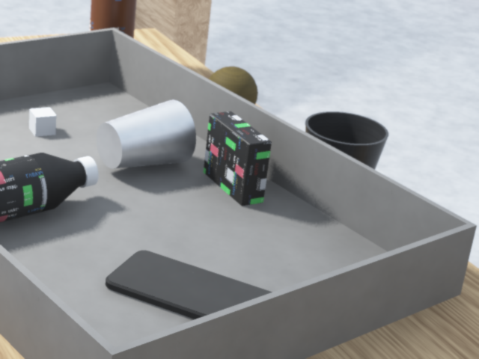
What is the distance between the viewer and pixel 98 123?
127.3 centimetres

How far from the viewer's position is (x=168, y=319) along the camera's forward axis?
0.909 m

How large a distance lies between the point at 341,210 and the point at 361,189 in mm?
40

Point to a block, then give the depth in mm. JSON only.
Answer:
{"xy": [43, 122], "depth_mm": 1214}

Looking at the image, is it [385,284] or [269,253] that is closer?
[385,284]

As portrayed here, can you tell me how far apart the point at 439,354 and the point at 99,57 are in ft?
2.150

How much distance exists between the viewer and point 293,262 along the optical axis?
1.024 meters

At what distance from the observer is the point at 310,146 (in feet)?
3.678

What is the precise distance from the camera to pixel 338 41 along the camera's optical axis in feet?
12.184

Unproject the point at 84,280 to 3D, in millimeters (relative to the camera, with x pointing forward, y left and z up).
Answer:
(950, 138, -91)

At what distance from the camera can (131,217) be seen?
1.068m

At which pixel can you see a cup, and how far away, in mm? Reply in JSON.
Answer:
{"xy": [148, 137], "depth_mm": 1129}

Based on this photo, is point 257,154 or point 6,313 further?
point 257,154

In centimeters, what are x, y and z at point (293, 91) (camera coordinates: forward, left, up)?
(321.3, -16.2, 26.6)

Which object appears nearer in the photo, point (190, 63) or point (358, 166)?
point (358, 166)

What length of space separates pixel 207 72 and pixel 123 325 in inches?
25.59

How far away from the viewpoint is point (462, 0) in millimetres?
4413

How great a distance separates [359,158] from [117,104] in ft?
1.176

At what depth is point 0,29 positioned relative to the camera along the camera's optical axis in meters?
3.421
